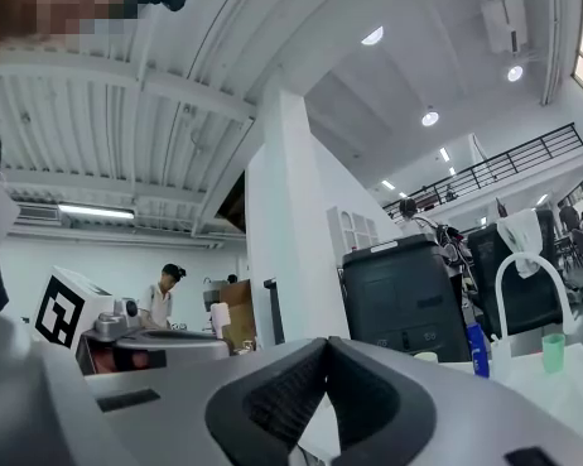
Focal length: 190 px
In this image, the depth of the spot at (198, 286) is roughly 3.7 m.
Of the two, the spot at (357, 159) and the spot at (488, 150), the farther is the spot at (357, 159).
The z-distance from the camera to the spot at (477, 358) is 0.3 m.
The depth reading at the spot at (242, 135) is 1.8 m.
